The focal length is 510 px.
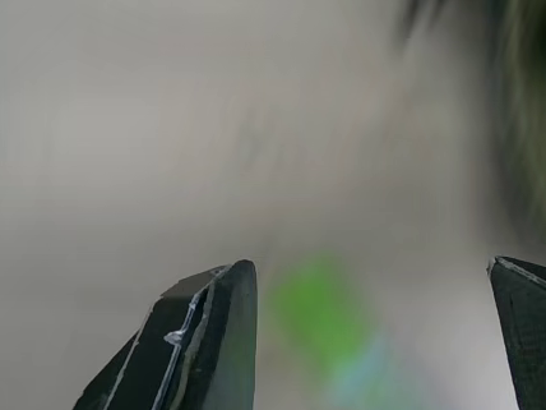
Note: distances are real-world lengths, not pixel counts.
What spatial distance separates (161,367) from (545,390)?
5.7cm

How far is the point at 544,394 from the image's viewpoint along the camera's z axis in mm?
73

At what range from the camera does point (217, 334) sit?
69 mm

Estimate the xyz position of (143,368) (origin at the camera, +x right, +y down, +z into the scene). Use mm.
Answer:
(-16, 20, 63)

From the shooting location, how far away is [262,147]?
16.2 cm

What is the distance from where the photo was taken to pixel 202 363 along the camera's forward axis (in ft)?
0.210

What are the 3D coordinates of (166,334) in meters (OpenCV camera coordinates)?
(-0.014, 0.017, 0.068)

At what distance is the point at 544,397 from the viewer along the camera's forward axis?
73mm

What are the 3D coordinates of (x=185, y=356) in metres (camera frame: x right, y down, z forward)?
(-0.011, 0.019, 0.065)

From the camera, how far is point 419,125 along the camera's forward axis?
0.554ft

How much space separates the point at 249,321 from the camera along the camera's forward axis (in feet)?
0.293

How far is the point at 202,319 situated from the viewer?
0.230 ft

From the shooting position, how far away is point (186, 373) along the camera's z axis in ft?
0.205
